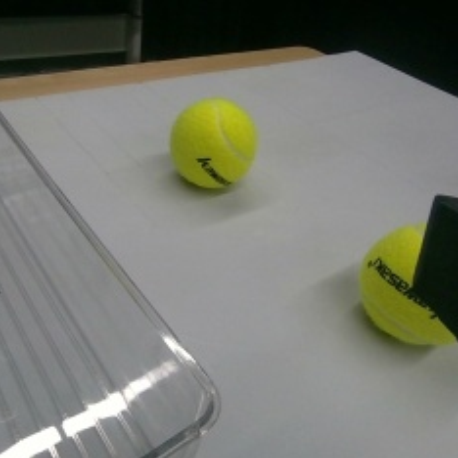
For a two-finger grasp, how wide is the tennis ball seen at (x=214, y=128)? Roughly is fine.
6 centimeters

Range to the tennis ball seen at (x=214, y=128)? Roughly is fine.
29 centimeters

